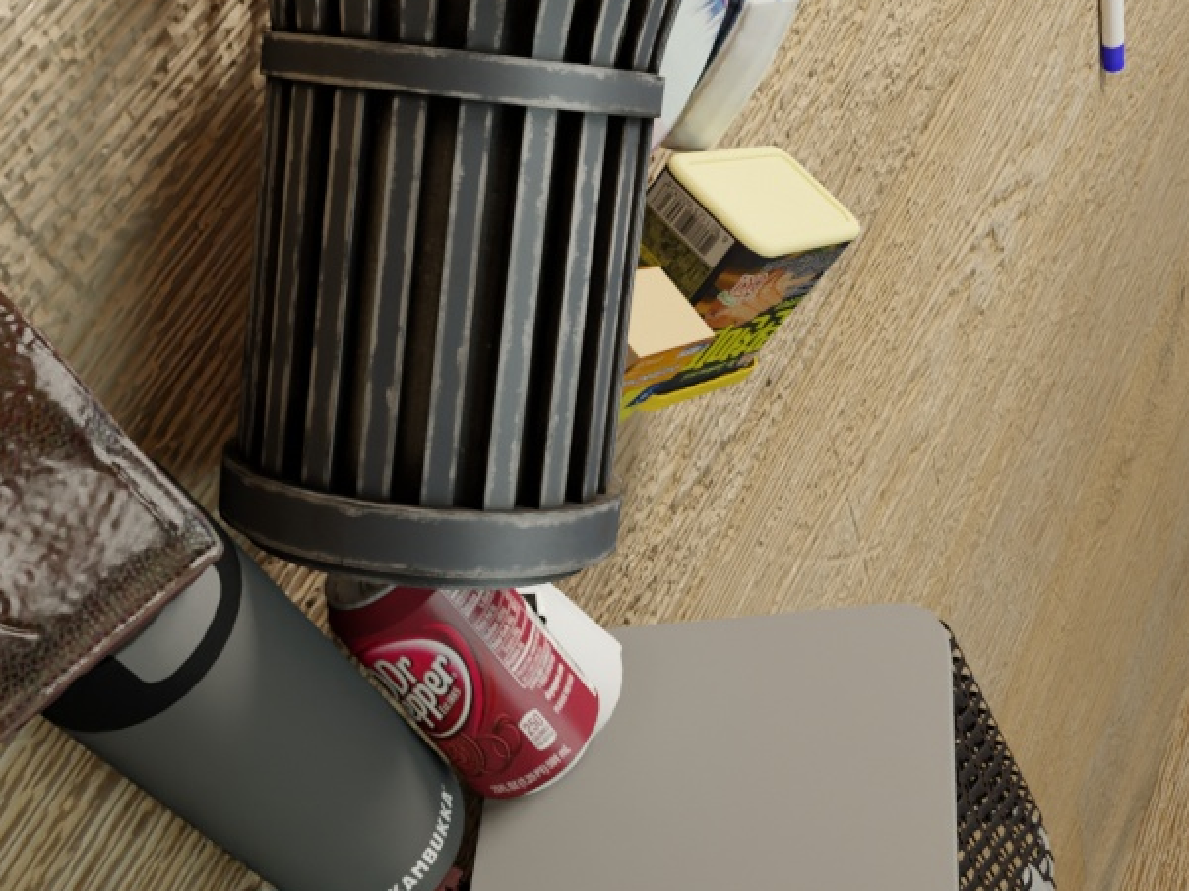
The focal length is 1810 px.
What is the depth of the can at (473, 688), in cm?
70.2
